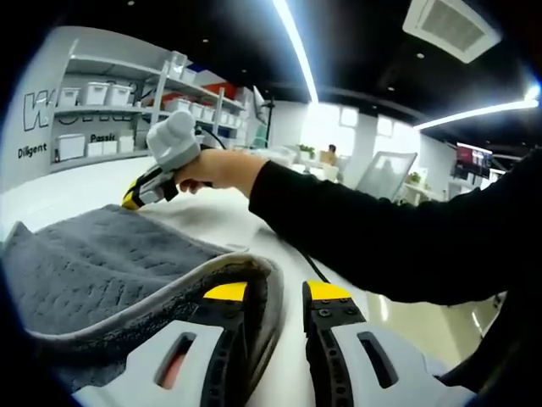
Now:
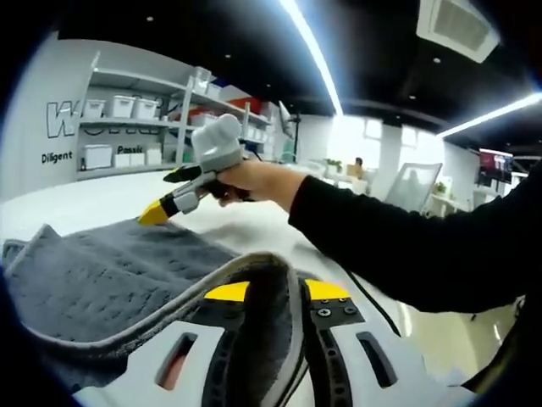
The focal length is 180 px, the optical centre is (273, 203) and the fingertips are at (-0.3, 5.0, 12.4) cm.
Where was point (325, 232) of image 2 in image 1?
[288, 220]
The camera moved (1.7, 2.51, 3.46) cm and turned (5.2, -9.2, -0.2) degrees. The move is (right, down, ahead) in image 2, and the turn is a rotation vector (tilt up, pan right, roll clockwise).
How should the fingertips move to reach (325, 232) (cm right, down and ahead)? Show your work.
In image 1: (288, 220)
Lens distortion: small
Without the rotation = (288, 220) rotated by (-5.2, 9.2, 0.2) degrees = (318, 238)
Shift in x = 318 - 325 = -7 px, too small to triangulate
Estimated depth ≈ 21.3 cm
Right of the camera ≈ 6.4 cm
Down from the camera ≈ 3.6 cm
Offset = (right, down, depth) - fingertips = (6.4, 3.6, 21.3) - (-0.3, 5.0, 12.4) = (6.7, -1.4, 8.9) cm
Between the fingers? no
